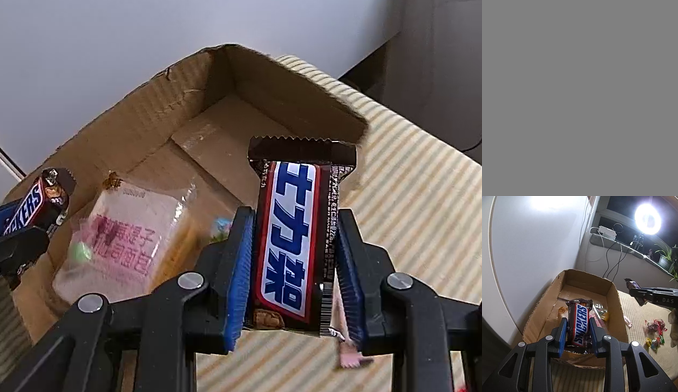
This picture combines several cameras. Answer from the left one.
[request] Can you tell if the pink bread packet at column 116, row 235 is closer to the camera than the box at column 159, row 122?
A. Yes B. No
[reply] A.
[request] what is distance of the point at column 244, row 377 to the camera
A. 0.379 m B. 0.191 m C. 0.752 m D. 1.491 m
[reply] B.
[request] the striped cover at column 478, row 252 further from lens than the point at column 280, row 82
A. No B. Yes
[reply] A.
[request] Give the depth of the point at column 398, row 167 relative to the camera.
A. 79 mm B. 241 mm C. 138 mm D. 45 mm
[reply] B.
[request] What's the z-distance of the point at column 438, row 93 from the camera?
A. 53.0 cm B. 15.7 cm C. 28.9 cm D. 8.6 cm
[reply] A.
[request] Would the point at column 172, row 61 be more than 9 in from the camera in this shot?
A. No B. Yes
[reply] B.
